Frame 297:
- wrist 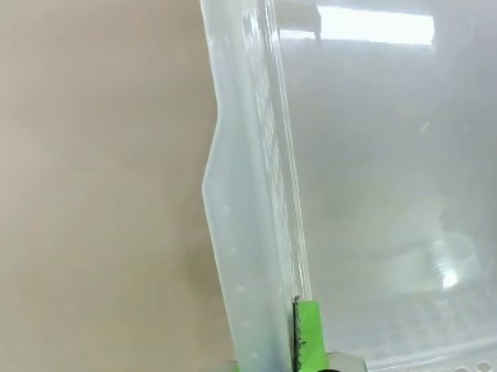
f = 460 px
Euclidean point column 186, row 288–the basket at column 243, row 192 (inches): 5.1
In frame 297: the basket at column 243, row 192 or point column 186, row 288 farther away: point column 186, row 288
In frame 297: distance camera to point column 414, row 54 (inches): 6.7
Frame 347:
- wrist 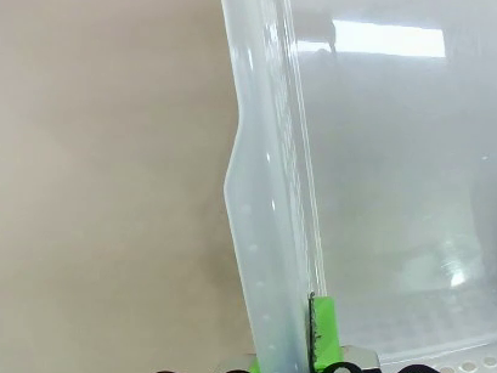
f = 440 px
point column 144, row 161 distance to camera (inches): 7.7
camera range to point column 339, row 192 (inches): 7.0
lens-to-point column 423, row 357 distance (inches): 8.0
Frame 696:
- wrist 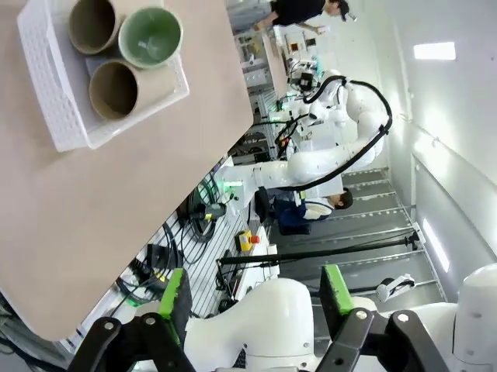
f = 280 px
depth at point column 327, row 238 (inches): 160.3
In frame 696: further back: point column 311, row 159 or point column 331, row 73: point column 331, row 73
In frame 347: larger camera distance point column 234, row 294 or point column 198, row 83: point column 234, row 294
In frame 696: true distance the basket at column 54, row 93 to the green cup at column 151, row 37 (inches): 6.8
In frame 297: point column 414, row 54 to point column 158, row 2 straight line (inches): 4.1
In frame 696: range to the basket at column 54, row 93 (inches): 9.8
